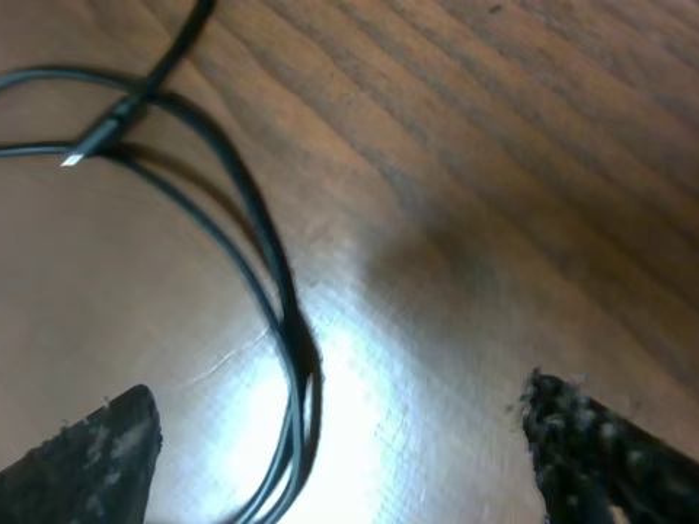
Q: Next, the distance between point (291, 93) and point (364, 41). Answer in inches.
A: 1.1
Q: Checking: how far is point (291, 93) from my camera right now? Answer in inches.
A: 6.1
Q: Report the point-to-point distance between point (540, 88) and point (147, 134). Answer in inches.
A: 5.2
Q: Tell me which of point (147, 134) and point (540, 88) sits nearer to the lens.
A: point (540, 88)
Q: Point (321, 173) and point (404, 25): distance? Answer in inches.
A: 2.0
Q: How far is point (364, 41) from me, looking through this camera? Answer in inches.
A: 5.8
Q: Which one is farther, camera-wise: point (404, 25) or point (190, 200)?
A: point (190, 200)
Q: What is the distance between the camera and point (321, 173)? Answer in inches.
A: 6.0
